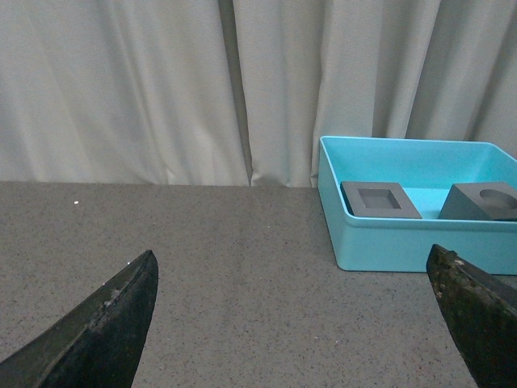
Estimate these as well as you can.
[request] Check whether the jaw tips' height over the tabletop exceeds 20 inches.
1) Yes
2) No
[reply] 2
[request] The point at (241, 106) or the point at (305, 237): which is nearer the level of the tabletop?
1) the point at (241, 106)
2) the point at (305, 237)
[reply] 2
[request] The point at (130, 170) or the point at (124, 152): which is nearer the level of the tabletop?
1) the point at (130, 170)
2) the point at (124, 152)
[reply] 1
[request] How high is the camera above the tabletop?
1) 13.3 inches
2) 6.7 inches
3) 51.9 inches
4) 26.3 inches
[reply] 1
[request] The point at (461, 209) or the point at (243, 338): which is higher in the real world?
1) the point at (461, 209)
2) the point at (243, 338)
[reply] 1
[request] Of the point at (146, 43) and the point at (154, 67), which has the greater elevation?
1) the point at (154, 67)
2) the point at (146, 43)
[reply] 2
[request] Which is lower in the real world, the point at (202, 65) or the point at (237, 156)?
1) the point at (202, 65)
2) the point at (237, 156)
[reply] 2
